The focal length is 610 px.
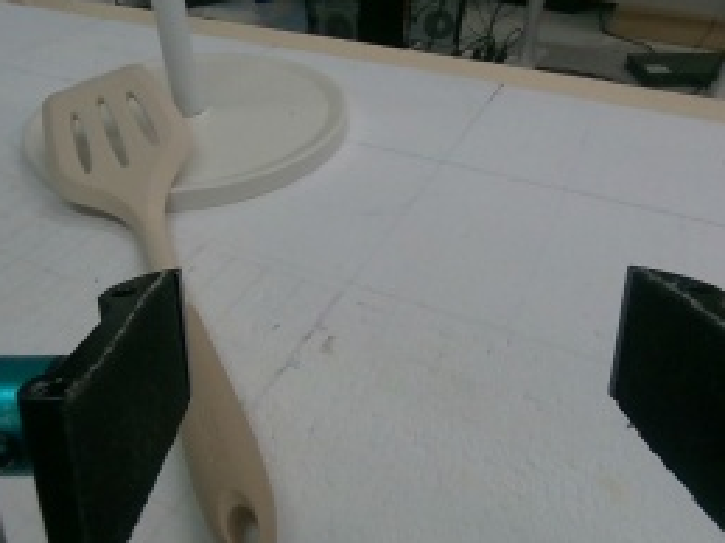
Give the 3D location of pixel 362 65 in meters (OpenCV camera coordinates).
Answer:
(0.000, -0.164, 0.489)

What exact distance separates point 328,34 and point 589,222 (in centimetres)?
160.2

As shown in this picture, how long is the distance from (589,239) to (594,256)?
14 mm

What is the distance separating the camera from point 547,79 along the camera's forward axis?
0.467m

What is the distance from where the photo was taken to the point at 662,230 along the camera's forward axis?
0.315 meters

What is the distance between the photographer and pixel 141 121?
13.65 inches

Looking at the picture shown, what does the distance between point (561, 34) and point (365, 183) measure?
2.406 metres

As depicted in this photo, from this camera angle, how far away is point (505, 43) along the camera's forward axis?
7.235 feet

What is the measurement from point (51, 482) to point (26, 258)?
0.268 metres

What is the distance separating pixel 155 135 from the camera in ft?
1.108

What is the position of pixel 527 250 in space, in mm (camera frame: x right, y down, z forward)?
(80, -10, 301)

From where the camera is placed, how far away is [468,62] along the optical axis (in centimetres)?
49.4

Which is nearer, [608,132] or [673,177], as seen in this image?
[673,177]

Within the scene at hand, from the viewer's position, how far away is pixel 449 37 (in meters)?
1.783

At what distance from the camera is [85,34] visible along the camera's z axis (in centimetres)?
55.6

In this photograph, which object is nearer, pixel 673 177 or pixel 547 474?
pixel 547 474

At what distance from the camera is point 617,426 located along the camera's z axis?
0.221m

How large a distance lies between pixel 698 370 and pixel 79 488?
0.078 m

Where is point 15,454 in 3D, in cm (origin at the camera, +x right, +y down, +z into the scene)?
(-4.1, 2.2, 6.9)

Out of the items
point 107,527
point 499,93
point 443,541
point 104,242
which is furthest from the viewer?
point 499,93

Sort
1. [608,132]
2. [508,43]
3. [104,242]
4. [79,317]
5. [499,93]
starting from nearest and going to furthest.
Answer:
[79,317], [104,242], [608,132], [499,93], [508,43]

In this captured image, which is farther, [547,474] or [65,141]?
[65,141]
